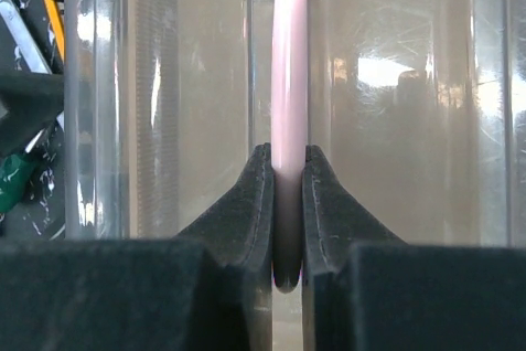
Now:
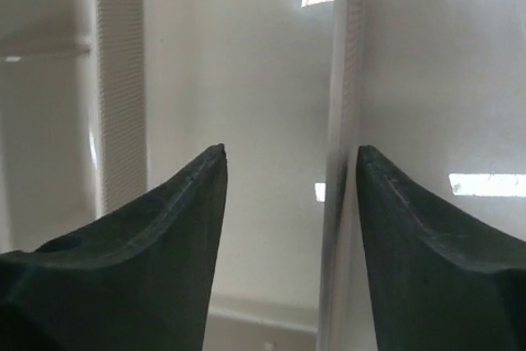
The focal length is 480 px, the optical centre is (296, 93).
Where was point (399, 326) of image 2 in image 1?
on the gripper
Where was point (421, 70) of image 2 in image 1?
out of view
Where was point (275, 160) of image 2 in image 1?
hidden
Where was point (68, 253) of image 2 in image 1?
on the gripper
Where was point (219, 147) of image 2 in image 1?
on the gripper
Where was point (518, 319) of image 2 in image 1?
on the gripper
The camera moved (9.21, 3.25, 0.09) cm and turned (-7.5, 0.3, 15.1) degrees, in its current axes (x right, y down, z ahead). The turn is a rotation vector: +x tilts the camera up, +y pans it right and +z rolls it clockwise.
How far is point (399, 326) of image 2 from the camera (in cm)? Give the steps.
Same point in image 1: it moves with the camera, so can't triangulate
Estimated depth: about 8.7 cm
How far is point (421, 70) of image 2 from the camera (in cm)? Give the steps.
Same point in image 1: out of view, so can't triangulate
Estimated depth: about 21.1 cm
